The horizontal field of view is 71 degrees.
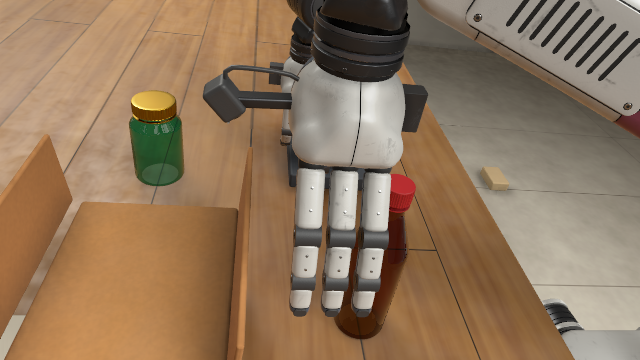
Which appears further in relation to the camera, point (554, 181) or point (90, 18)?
point (554, 181)

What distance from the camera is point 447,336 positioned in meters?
0.552

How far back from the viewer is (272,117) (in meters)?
0.912

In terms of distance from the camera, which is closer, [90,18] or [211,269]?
[211,269]

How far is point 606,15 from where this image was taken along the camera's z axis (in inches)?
8.56

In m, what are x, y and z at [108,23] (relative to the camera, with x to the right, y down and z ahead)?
(-0.550, -0.407, 1.177)

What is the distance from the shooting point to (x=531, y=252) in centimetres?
189.2

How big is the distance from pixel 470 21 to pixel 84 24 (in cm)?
118.1

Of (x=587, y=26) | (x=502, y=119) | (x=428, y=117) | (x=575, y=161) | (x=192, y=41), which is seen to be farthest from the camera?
(x=502, y=119)

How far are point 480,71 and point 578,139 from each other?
0.968m

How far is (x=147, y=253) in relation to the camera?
0.423 meters

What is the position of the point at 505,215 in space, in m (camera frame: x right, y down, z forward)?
(0.848, 0.162, 2.069)

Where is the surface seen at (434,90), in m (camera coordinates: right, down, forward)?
(0.776, -0.606, 3.065)

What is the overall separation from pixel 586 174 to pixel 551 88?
1.174 metres

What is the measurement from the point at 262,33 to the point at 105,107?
1.829 feet

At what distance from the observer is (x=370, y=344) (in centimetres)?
52.8

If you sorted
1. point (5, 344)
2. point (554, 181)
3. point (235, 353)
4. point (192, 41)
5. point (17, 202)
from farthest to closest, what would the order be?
1. point (554, 181)
2. point (192, 41)
3. point (5, 344)
4. point (17, 202)
5. point (235, 353)

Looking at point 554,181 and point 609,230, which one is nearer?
point 609,230

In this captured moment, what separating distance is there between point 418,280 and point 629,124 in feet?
1.347

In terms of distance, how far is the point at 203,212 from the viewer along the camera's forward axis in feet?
1.565

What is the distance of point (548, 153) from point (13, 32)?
2.546 metres

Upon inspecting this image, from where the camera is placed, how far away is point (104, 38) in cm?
110.0

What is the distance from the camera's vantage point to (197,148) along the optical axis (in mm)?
791
